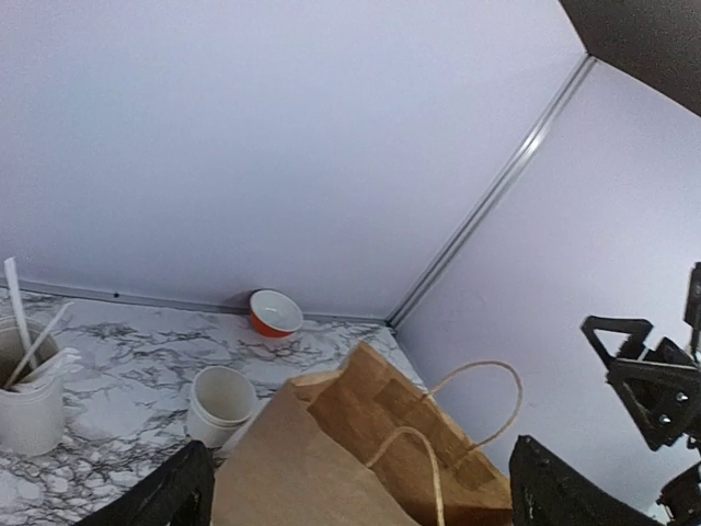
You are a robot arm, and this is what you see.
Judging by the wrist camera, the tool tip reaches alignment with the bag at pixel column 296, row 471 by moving down.
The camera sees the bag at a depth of 27.4 cm.
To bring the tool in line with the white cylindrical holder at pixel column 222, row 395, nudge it left.
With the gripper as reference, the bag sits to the left.
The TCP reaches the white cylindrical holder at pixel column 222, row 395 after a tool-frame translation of 18.7 cm left, 26.5 cm down and 29.2 cm forward.
